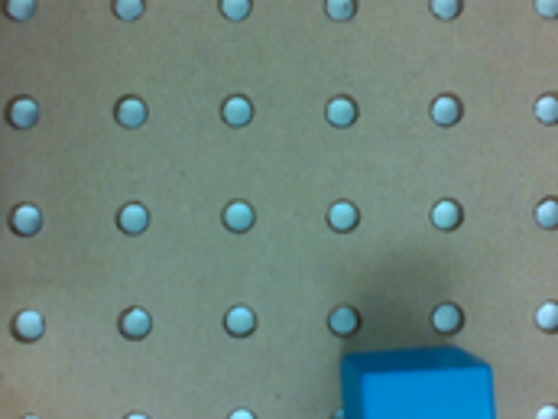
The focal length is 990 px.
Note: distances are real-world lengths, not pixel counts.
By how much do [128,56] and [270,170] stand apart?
43 millimetres

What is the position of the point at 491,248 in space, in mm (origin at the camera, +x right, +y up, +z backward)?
(52, -9, -243)

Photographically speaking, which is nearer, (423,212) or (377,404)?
(377,404)

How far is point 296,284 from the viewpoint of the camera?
24.0cm

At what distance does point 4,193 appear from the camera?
9.22 inches

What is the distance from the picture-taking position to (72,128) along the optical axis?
23.5 cm

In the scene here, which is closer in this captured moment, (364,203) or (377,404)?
(377,404)

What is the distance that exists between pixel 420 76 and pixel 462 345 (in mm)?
66

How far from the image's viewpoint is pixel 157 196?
0.237m

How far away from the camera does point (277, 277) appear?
9.42 inches

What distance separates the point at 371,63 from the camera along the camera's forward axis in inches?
9.45

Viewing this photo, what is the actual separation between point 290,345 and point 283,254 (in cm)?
2.2

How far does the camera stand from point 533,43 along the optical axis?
243 millimetres

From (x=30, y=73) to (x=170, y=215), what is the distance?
0.047 meters

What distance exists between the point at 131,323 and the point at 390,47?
9.1cm

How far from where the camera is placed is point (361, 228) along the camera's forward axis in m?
0.241

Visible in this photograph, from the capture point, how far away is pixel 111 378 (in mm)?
237

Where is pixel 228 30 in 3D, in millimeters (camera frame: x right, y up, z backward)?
(-12, 43, -237)

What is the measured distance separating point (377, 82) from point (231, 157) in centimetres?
3.9

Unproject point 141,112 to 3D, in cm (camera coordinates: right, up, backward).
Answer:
(-3.3, 2.3, -23.8)
